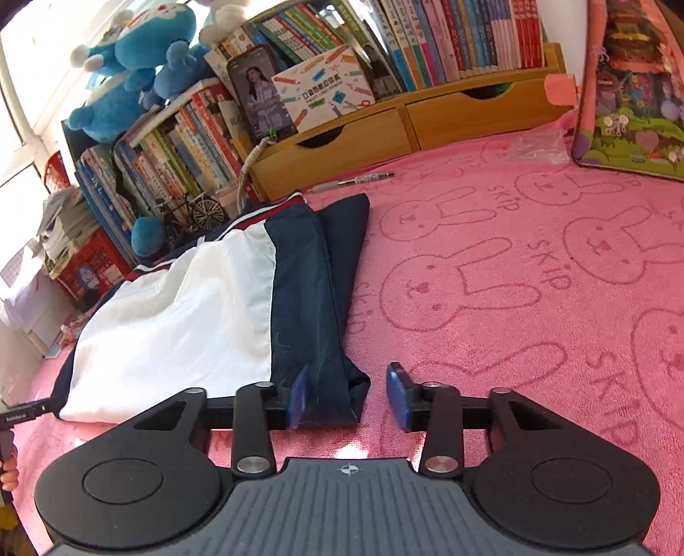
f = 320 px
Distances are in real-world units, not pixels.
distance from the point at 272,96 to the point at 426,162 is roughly 252 mm
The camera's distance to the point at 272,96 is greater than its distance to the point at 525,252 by 209 mm.
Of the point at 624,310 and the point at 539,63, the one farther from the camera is the point at 539,63.
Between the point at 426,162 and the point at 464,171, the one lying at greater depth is the point at 426,162.
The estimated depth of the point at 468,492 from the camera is 48 mm.
